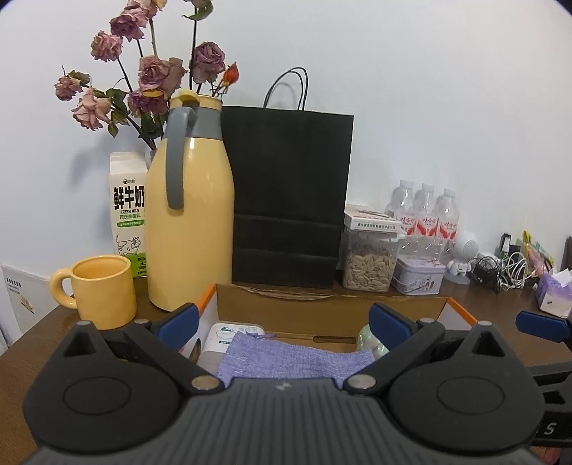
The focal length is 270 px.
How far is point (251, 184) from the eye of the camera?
0.471 metres

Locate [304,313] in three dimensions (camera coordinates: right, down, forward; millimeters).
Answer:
(26, 93, 328)

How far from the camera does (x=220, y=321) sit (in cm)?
33.2

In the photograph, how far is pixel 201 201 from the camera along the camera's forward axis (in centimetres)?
33.1

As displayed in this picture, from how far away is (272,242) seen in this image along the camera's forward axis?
488mm

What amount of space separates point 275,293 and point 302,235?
7.15 inches

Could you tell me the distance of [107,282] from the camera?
0.278 m

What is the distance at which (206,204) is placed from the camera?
336 mm

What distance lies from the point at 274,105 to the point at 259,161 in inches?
6.51

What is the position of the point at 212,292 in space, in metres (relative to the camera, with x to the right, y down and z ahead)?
(-0.083, 0.062, 0.300)

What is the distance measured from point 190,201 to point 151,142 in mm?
225

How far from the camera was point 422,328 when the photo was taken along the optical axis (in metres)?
0.088

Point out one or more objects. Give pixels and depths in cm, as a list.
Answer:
- black paper bag (290, 200): 47.3 cm
- open cardboard box (322, 304): 32.4 cm
- milk carton (127, 215): 41.0 cm
- white packet (232, 333): 26.6 cm
- lilac knitted cloth (293, 361): 22.4 cm
- yellow mug (100, 290): 27.4 cm

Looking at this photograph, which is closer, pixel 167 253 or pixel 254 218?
pixel 167 253

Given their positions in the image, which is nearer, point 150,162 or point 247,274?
point 150,162

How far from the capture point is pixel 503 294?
502 mm

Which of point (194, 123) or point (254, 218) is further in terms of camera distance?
point (254, 218)

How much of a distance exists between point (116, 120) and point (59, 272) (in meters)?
0.276
